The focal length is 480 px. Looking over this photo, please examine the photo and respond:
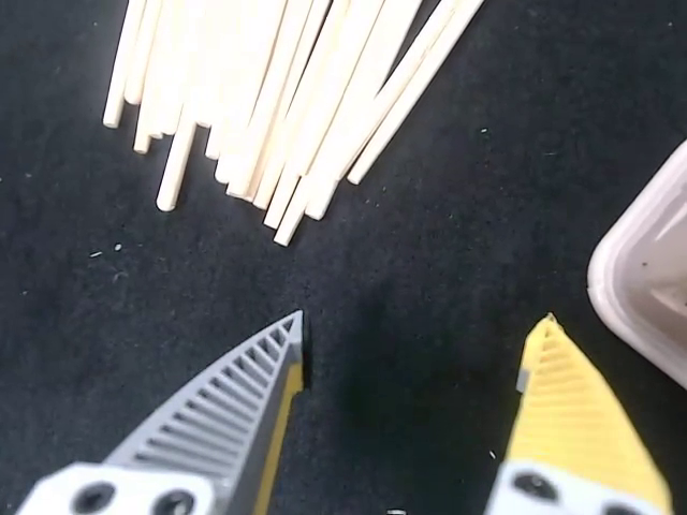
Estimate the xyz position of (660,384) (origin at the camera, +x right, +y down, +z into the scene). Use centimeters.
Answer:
(10.1, 4.1, 15.4)

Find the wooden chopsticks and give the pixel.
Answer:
[291,97]

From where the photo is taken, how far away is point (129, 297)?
0.636 ft

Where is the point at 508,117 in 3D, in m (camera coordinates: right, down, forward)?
(0.059, -0.050, 0.175)

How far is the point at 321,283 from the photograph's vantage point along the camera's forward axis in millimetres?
180

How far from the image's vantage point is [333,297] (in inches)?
7.02

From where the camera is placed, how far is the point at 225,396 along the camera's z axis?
0.10 metres

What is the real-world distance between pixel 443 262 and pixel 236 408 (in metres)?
0.10

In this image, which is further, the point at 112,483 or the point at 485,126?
the point at 485,126

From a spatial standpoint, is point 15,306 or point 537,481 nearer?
point 537,481

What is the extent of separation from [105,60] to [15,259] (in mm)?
94

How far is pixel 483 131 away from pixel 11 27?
0.22m

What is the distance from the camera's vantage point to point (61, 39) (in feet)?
0.73

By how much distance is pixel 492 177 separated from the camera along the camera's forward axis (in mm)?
173

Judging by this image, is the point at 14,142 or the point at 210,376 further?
the point at 14,142

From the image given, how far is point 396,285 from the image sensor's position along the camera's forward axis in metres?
0.17

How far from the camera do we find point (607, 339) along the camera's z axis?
15.8cm

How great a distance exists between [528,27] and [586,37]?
20mm
